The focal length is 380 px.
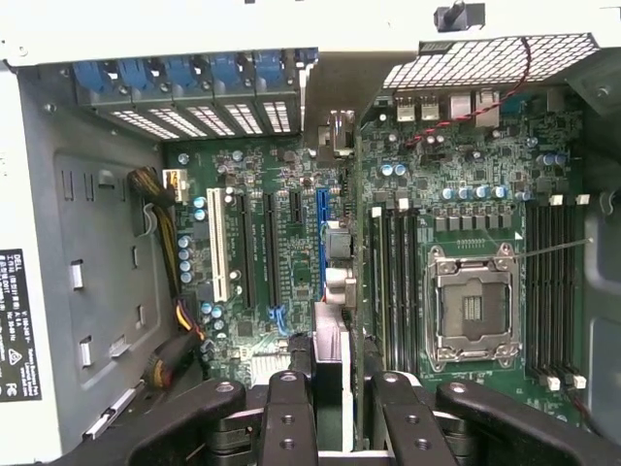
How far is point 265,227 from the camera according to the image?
11.63 inches

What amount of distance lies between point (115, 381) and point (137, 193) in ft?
0.38

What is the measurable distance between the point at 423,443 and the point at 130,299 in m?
0.20

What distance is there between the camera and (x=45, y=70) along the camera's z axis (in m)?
0.16

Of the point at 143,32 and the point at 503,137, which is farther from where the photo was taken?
the point at 503,137

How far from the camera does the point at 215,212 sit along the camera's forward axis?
285 millimetres

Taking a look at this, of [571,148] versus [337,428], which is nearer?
[337,428]

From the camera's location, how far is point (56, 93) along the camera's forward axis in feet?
0.56

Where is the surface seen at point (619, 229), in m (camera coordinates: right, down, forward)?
(0.222, -0.006, 0.271)

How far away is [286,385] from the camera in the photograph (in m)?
0.10

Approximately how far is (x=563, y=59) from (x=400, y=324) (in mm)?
202

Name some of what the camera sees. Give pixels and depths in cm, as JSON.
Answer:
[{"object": "memory sticks", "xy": [394, 281], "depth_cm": 30.0}, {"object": "green board", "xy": [291, 174], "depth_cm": 29.4}, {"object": "metal chip socket", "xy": [476, 305], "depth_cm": 30.1}, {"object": "gpu", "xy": [329, 340], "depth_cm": 12.7}]

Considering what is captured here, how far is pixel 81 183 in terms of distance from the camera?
18.6cm

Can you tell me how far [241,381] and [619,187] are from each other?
314mm

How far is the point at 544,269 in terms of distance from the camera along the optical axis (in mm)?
295

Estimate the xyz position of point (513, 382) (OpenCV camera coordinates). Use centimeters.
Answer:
(16.7, 11.9, 30.9)

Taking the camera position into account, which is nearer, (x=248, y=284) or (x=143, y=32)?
(x=143, y=32)

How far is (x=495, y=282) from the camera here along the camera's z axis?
0.30m
